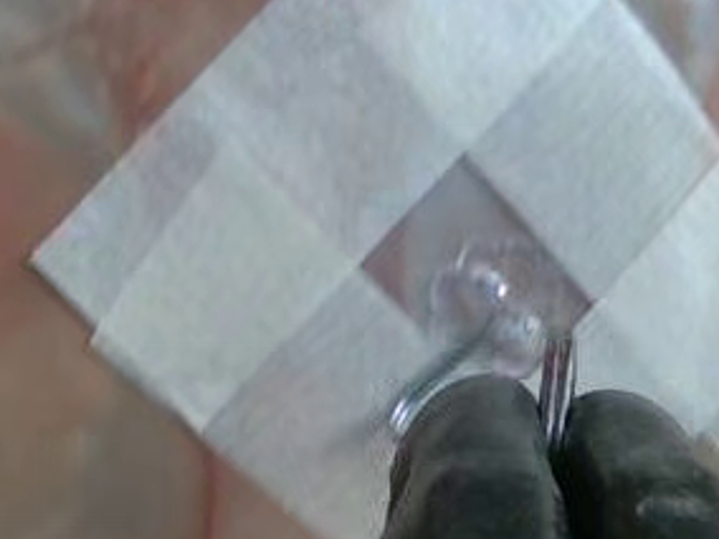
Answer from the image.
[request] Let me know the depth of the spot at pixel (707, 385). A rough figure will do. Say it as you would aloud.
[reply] Eighteen centimetres.
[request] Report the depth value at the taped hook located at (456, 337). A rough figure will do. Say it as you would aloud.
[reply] Sixteen centimetres.
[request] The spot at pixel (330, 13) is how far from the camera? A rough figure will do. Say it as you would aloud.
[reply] Fifteen centimetres.
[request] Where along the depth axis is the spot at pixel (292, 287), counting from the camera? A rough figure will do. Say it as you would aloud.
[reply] Fifteen centimetres.
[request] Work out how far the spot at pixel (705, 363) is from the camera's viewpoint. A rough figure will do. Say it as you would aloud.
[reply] Eighteen centimetres.
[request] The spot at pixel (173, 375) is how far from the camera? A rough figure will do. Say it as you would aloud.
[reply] Fifteen centimetres.
